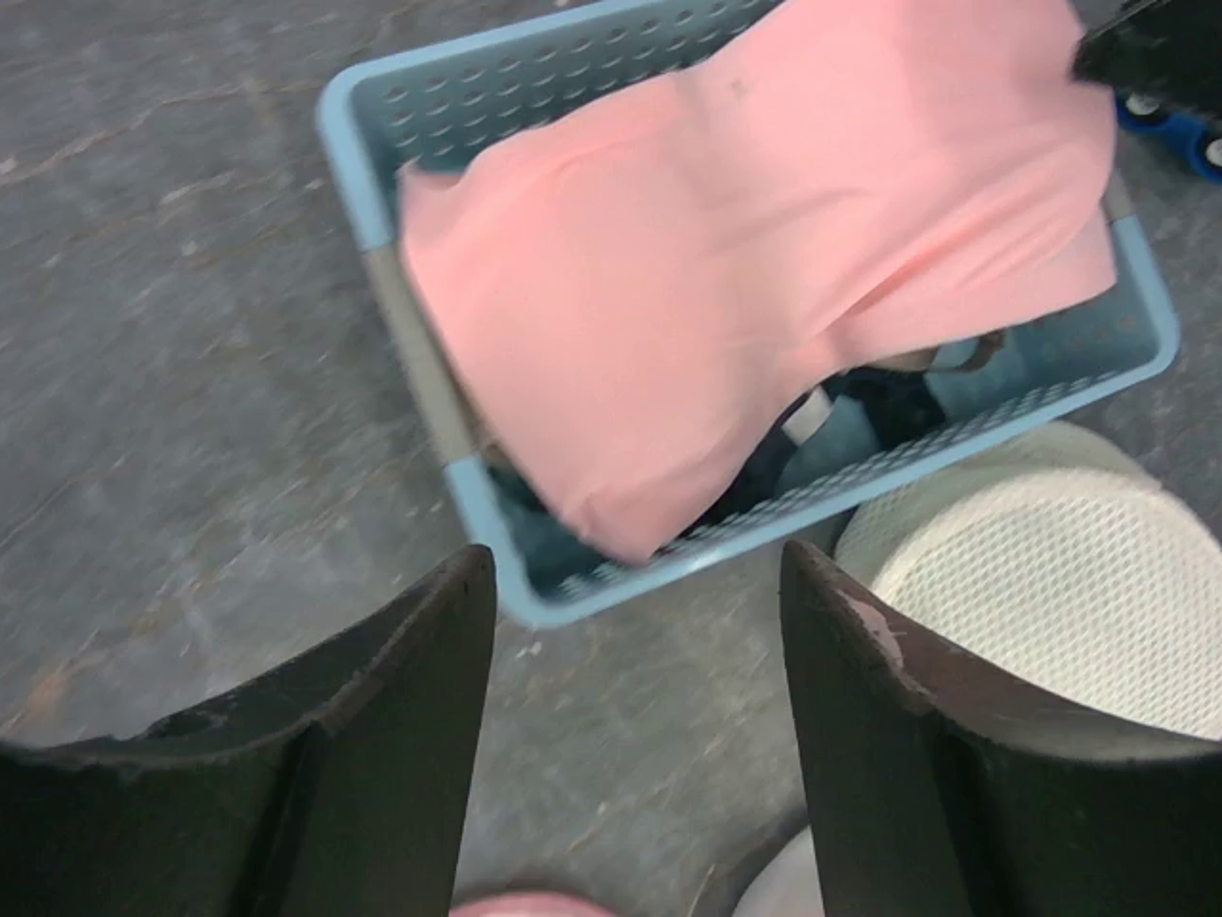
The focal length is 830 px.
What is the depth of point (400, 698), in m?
0.089
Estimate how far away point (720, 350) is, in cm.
30.9
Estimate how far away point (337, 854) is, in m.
0.072
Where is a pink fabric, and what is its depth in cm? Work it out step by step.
Pixel: (802, 211)
Opposite edges: (469, 389), (1111, 108)
Span in the image = sqrt((1111 - 469)**2 + (389 - 108)**2) = 701 px
True span ~ 26.2 cm
Depth = focal length * true span / span in the image = 830 * 26.2 / 701 = 31.0 cm
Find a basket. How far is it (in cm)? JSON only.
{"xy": [426, 104], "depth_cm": 31.8}
